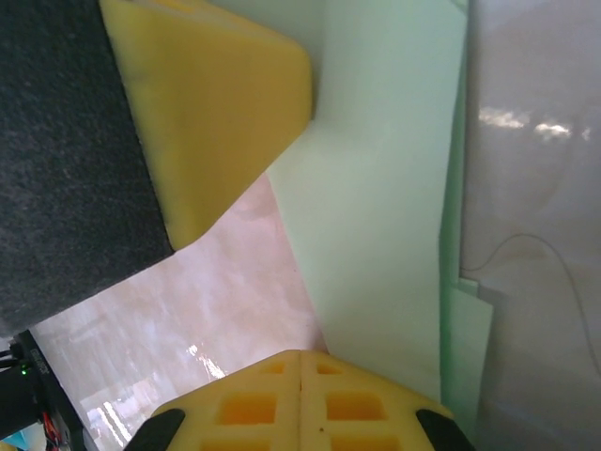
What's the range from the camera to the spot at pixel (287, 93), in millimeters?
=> Along the camera's viewing axis, the spot at pixel (287, 93) is 66 millimeters out.
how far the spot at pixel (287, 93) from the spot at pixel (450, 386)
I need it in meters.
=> Between the spot at pixel (287, 93) and the spot at pixel (450, 386), the distance is 0.06 meters.
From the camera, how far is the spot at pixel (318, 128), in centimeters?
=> From the viewpoint of this photo, the spot at pixel (318, 128) is 8 centimeters away.
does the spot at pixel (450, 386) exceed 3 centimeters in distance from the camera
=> Yes
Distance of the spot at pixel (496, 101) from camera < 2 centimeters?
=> No
